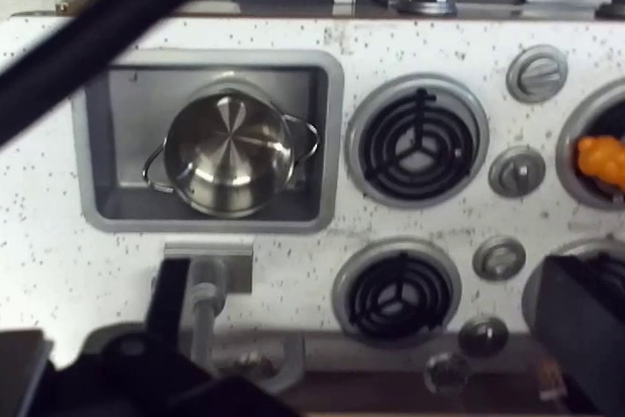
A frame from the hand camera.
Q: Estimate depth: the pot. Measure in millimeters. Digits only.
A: 639
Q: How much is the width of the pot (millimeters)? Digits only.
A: 130
